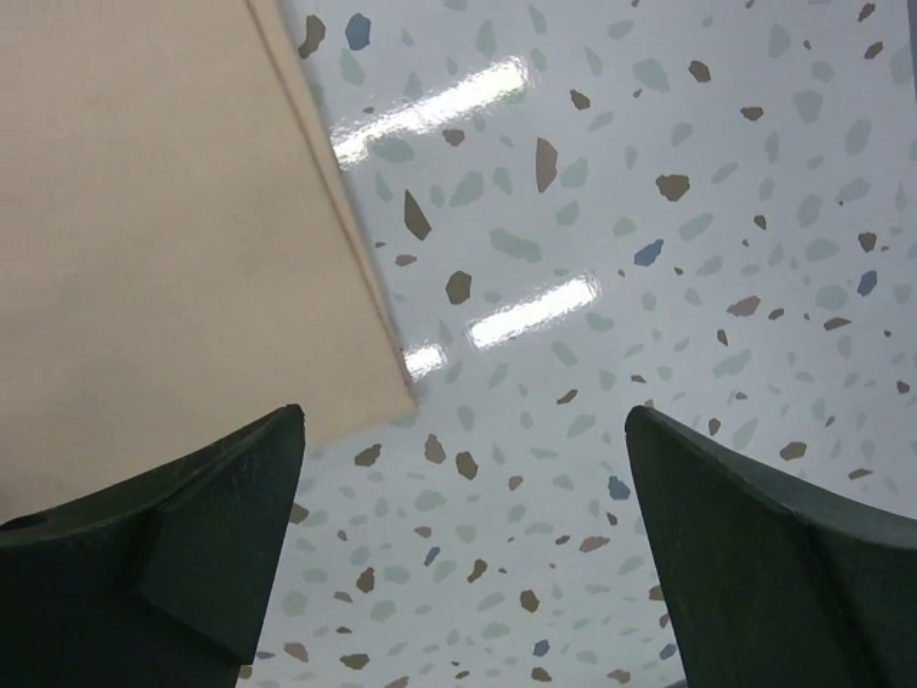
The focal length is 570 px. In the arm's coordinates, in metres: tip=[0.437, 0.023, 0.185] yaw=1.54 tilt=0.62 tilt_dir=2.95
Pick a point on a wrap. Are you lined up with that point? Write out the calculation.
Wrap: pixel (145, 215)
Going straight down, the gripper lands at: (433, 304)
Error right in the picture ~ -0.146 m
Error up in the picture ~ 0.050 m
Picture right, in the arm's axes = (cos(yaw), sin(yaw)) = (cos(1.54), sin(1.54)) = (0.031, 1.000)
Picture up, in the arm's axes = (-sin(yaw), cos(yaw)) = (-1.000, 0.031)
Move = error right * picture right + error up * picture up = -0.146 * (0.031, 1.000) + 0.050 * (-1.000, 0.031) = (-0.055, -0.144) m
New position = tip + move = (0.437, 0.023) + (-0.055, -0.144) = (0.382, -0.121) m
Length of the move = sqrt((-0.055)**2 + (-0.144)**2) = 0.154 m
Lined up (within 0.02 m)? 0.154 >= 0.02, so no
